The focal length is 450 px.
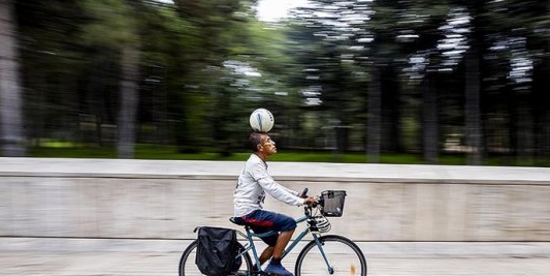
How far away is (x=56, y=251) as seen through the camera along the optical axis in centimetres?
622

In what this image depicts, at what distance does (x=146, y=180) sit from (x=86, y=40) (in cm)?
692

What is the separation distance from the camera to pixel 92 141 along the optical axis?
3164 cm

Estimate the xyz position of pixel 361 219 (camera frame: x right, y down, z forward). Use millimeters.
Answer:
(1281, 1204, 6700)

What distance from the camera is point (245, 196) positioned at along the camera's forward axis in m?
4.28

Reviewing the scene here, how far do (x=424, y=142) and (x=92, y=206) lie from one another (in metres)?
19.9

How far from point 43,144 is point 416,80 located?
76.1 ft

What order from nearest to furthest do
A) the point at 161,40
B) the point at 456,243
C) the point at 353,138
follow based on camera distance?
the point at 456,243 → the point at 161,40 → the point at 353,138

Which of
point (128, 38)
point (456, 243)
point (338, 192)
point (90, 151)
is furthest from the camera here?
point (90, 151)

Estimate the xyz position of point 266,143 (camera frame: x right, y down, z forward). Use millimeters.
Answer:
(-78, 49, 4271)

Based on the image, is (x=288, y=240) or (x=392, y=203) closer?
(x=288, y=240)

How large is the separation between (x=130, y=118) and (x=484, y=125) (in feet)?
62.6

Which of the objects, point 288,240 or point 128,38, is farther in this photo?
point 128,38

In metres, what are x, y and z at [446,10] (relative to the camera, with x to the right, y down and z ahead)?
(6.57, -4.87, 17.23)

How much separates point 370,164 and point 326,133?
2250cm

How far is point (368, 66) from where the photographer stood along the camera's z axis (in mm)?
21197

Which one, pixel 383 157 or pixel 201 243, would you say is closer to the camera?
pixel 201 243

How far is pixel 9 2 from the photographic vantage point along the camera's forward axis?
11.9m

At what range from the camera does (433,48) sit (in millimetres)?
19970

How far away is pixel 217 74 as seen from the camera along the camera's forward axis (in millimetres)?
19747

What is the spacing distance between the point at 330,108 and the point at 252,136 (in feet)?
64.8

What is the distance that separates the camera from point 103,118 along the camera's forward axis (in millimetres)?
30000

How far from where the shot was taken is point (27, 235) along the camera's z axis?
21.3ft
